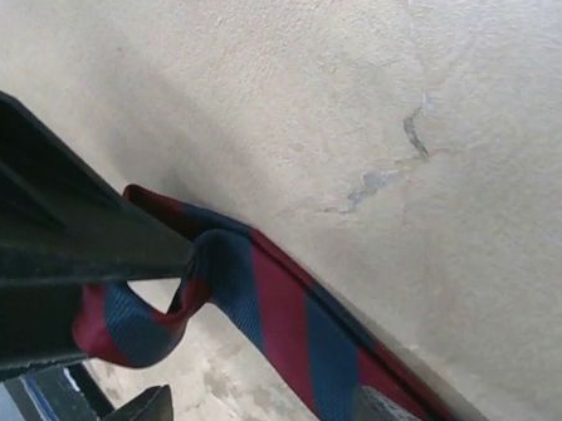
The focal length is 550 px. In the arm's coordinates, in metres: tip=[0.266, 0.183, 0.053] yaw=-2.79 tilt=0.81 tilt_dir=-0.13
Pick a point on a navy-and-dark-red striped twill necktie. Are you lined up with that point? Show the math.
Navy-and-dark-red striped twill necktie: at (330, 358)
Spot straight below the gripper: (351, 328)
Offset right in the picture ≈ -0.007 m
Offset up in the picture ≈ -0.012 m
Picture right, in the arm's axes = (cos(yaw), sin(yaw)) = (cos(-2.79), sin(-2.79)) = (-0.939, -0.344)
Picture up, in the arm's axes = (-sin(yaw), cos(yaw)) = (0.344, -0.939)
Move = offset right × picture right + offset up × picture up = -0.007 × (-0.939, -0.344) + (-0.012) × (0.344, -0.939) = (0.002, 0.014) m
Goal = tip + move = (0.266, 0.183) + (0.002, 0.014) = (0.268, 0.197) m
Length of the move = √(0.002² + 0.014²) = 0.014 m
Lined up (within 0.02 m)? 0.014 < 0.02, so yes
